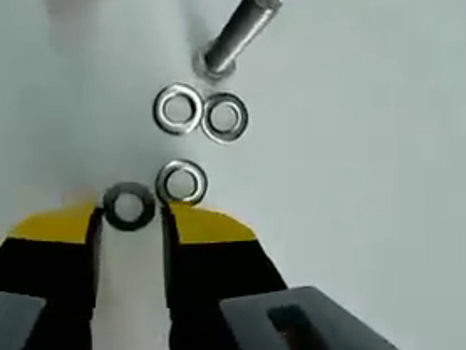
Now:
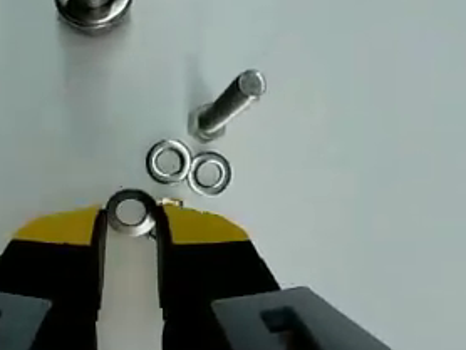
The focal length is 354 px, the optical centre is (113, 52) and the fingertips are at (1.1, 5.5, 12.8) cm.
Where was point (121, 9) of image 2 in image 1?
out of view
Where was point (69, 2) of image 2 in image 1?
out of view
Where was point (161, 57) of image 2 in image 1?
out of view
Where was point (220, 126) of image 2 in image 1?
[230, 60]
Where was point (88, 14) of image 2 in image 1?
out of view
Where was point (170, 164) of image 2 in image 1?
[179, 111]
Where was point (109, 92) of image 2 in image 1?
[102, 41]
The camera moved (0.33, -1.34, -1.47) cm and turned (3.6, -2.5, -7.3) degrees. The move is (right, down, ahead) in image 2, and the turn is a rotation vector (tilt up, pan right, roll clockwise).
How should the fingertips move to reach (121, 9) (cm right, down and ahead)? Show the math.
Same point in image 1: out of view, so can't triangulate
Estimated depth ≈ 15.8 cm
Right of the camera = (x - centre x) · depth / focal length = (121 - 113) · 15.8 / 354 = 0.4 cm
Down from the camera = (y - centre y) · depth / focal length = (9 - 52) · 15.8 / 354 = -1.9 cm
From the fingertips = (right, down, depth) - fingertips = (0.4, -1.9, 15.8) - (1.1, 5.5, 12.8) = (-0.7, -7.4, 3.0) cm
Would closing now pinch that exact spot? no
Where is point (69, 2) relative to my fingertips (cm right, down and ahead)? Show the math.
Same point in image 1: out of view, so can't triangulate
Estimated depth ≈ 15.8 cm
Right of the camera = (x - centre x) · depth / focal length = (69 - 113) · 15.8 / 354 = -2.0 cm
Down from the camera = (y - centre y) · depth / focal length = (2 - 52) · 15.8 / 354 = -2.2 cm
From the fingertips = (right, down, depth) - fingertips = (-2.0, -2.2, 15.8) - (1.1, 5.5, 12.8) = (-3.1, -7.7, 3.0) cm
Would closing now pinch that exact spot? no
